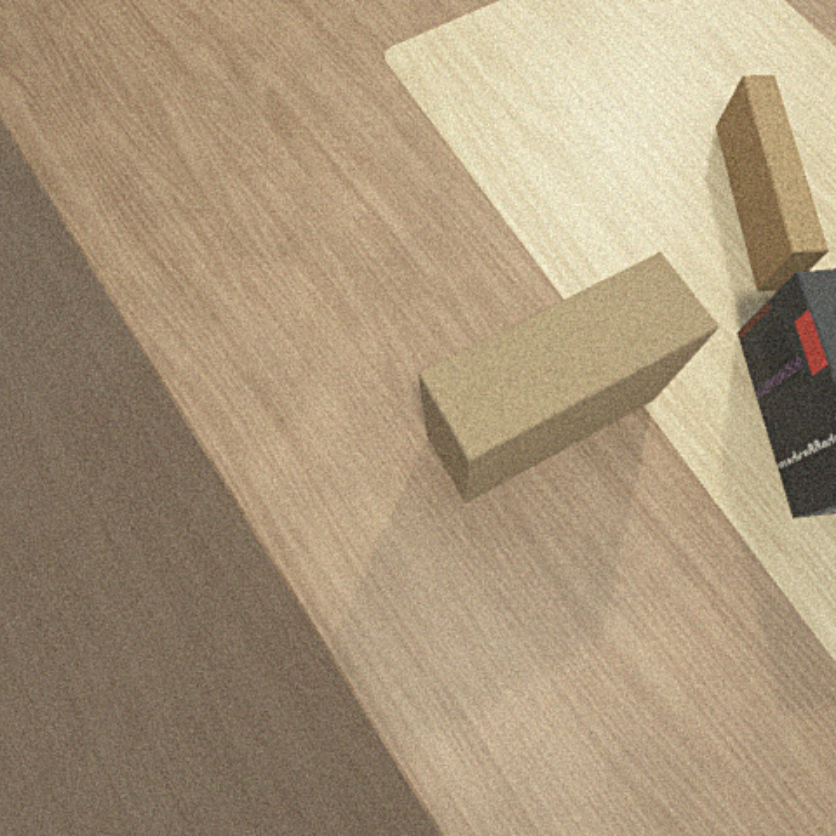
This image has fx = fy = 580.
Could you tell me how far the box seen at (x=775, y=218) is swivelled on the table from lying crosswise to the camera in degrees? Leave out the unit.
88

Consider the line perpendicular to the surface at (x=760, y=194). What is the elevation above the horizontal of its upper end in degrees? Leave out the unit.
0

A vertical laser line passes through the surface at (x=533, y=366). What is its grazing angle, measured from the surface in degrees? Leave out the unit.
90

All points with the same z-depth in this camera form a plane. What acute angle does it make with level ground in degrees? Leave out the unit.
20

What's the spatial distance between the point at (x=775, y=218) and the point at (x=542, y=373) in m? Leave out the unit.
0.182

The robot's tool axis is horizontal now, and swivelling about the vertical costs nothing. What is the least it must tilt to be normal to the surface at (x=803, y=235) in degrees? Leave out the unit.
90

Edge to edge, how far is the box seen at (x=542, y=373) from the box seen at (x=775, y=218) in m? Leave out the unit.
0.089

